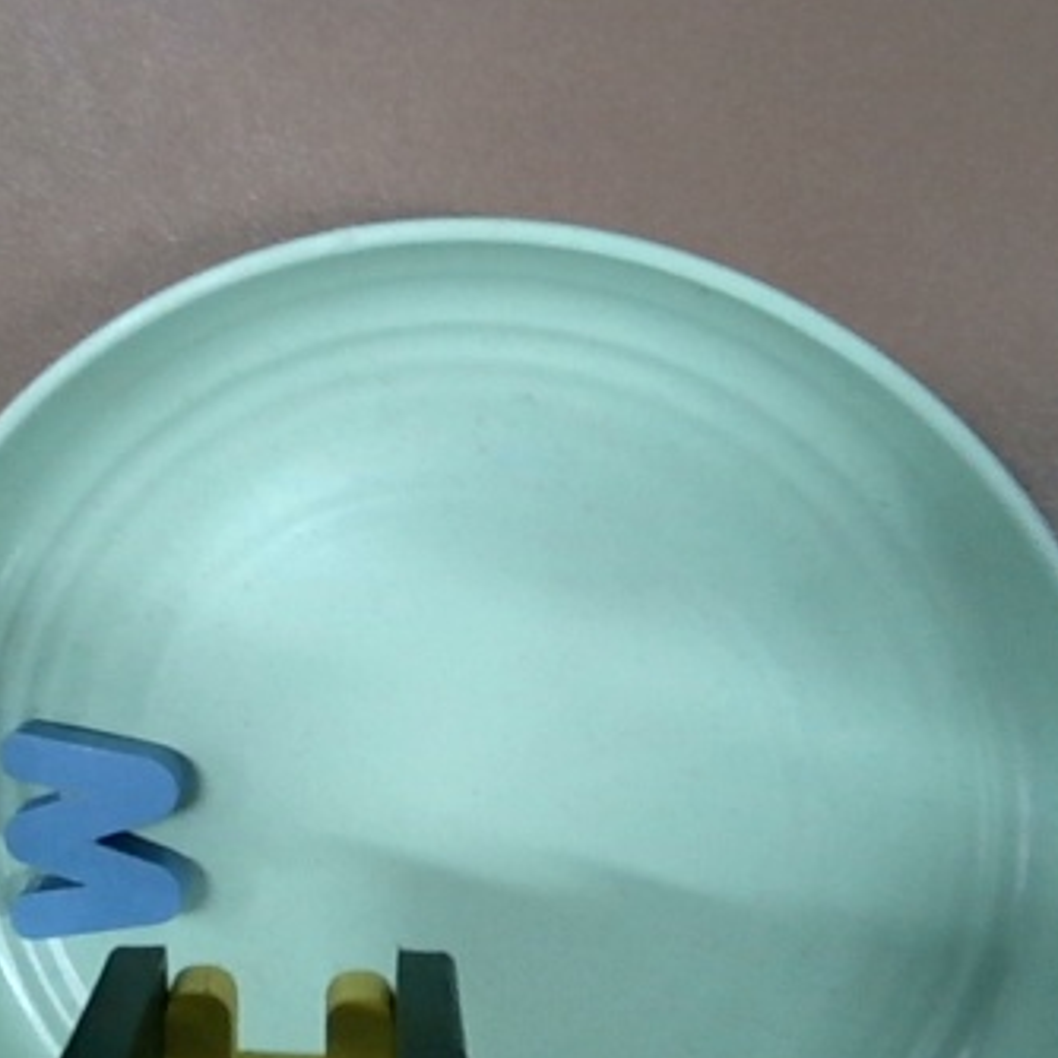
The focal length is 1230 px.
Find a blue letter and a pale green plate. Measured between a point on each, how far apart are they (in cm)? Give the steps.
Blue letter: at (93, 834), depth ≈ 21.3 cm
Pale green plate: at (600, 549), depth ≈ 19.8 cm
Gap in the image plane ≈ 9.8 cm
Depth gap = 21.3 - 19.8 = 1.5 cm
Total distance = √(gap in the image plane² + depth gap²) = √(9.8² + 1.5²) = 9.9 cm
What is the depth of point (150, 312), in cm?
17.8
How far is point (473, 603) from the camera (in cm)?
20.3
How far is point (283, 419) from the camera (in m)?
0.197
